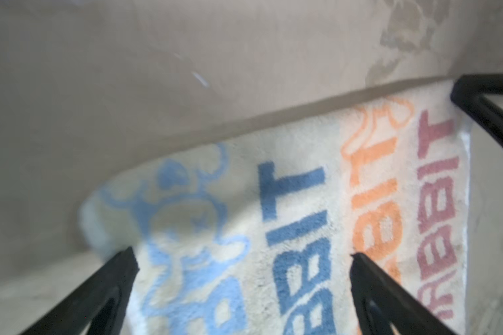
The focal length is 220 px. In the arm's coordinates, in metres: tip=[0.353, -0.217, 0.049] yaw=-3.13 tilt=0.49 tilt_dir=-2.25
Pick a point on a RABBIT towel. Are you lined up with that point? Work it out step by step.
RABBIT towel: at (297, 204)
Going straight down, the gripper lands at: (222, 231)
Offset right in the image ~ 0.048 m
Offset up in the image ~ 0.008 m
Image right, in the arm's axes = (cos(yaw), sin(yaw)) = (cos(-3.13), sin(-3.13)) = (-1.000, -0.012)
Image up, in the arm's axes = (-sin(yaw), cos(yaw)) = (0.012, -1.000)
Move = offset right * image right + offset up * image up = 0.048 * (-1.000, -0.012) + 0.008 * (0.012, -1.000) = (-0.048, -0.009) m
Target = tip + move = (0.353, -0.217) + (-0.048, -0.009) = (0.305, -0.226) m
Distance to move = sqrt((-0.048)**2 + (-0.009)**2) = 0.049 m
Lined up (within 0.02 m)? 0.049 >= 0.02, so no
